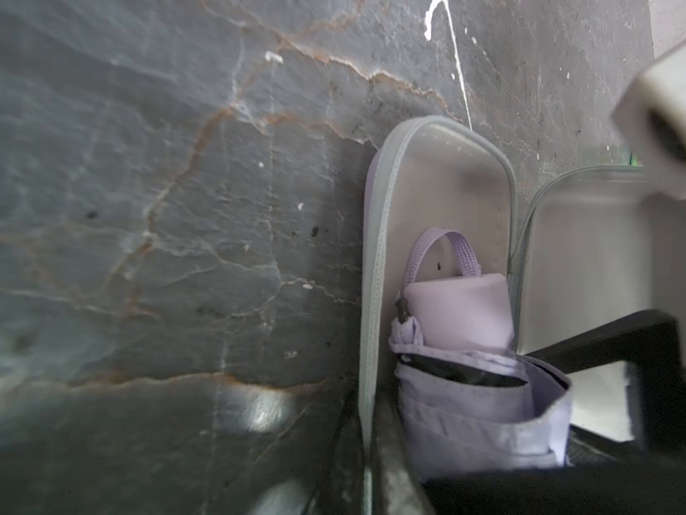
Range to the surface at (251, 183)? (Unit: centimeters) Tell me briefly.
Estimated at 7.6 cm.
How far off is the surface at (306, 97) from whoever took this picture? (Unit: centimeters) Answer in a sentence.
It's about 8.2 cm away.
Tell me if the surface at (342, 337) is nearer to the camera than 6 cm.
No.
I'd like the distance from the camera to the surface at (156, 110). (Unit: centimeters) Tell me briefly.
Depth: 6.4 cm.
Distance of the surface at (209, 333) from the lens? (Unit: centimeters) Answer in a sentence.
The camera is 7.4 cm from the surface at (209, 333).
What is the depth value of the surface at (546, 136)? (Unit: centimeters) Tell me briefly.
Maybe 17.9 cm.
